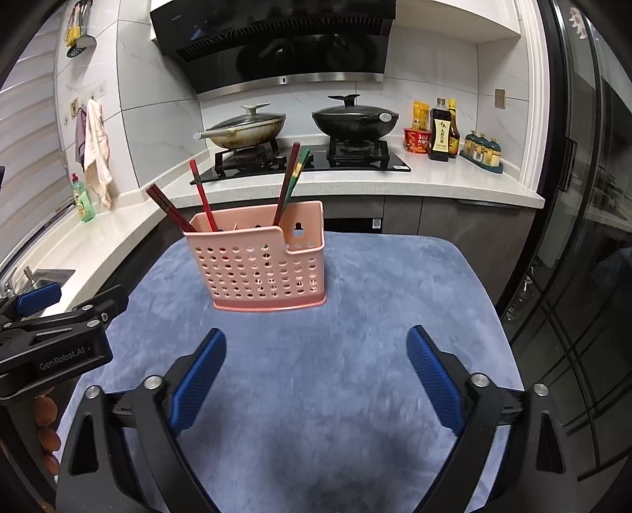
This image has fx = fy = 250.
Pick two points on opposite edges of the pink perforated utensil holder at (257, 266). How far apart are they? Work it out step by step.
Actual size ≈ 15.9 cm
Edge pixels: (252, 206), (261, 311)
Size in pixels = √((261 − 252)² + (311 − 206)²) = 105 px
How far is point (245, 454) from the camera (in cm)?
19.9
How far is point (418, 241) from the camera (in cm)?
50.2
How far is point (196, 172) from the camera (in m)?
0.295
